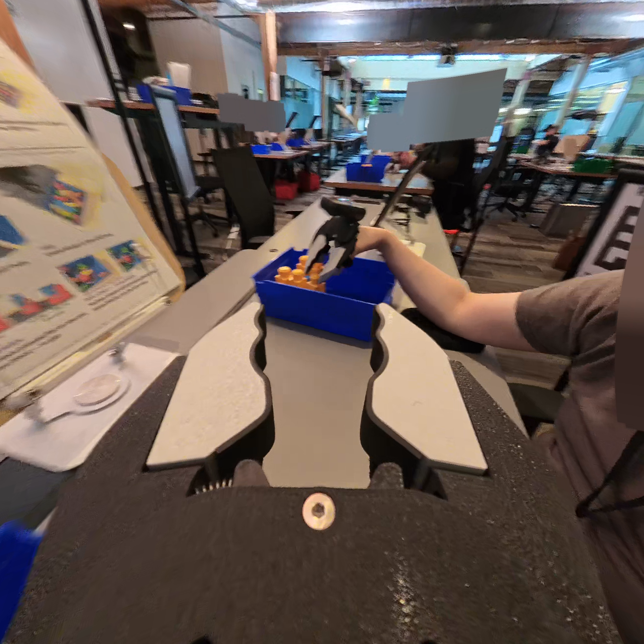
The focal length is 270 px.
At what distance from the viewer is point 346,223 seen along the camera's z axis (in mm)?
566

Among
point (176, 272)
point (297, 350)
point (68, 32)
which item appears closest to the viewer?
point (176, 272)

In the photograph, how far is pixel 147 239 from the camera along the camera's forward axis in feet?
1.38

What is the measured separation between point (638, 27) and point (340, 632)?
23.880 feet

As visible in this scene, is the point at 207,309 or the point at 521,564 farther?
the point at 207,309

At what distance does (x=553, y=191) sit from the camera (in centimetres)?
486.9

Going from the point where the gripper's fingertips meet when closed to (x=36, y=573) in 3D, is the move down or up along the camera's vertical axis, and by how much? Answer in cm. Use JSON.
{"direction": "down", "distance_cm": 4.9}

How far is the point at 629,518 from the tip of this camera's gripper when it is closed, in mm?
458

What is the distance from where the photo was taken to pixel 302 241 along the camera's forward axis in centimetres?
115.4

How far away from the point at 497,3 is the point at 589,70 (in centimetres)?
262.0

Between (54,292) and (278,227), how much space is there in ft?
11.36

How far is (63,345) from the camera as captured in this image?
1.005ft

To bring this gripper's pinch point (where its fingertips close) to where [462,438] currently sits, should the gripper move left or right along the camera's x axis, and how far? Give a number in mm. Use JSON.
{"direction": "right", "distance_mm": 36}

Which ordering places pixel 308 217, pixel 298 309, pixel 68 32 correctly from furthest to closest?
pixel 68 32 > pixel 308 217 > pixel 298 309

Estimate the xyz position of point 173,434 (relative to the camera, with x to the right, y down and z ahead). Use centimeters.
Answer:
(-3.6, 2.8, 6.6)

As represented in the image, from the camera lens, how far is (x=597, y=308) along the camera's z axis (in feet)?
1.24

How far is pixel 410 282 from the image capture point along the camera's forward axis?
1.977 ft

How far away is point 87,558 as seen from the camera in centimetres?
4.6

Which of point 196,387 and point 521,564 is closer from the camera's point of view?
point 521,564

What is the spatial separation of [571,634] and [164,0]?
26.162 ft

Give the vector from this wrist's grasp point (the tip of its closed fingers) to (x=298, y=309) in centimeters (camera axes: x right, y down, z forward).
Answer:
(-5.0, -2.0, 44.7)

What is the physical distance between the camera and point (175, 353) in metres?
0.52

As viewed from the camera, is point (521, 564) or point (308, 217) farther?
point (308, 217)

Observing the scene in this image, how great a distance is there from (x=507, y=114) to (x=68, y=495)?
276.54 inches

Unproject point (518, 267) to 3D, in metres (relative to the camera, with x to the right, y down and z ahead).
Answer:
(1.962, -0.549, 2.704)

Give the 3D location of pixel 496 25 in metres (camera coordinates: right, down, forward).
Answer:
(2.712, -4.600, 4.189)

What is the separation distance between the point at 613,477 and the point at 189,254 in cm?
293.7
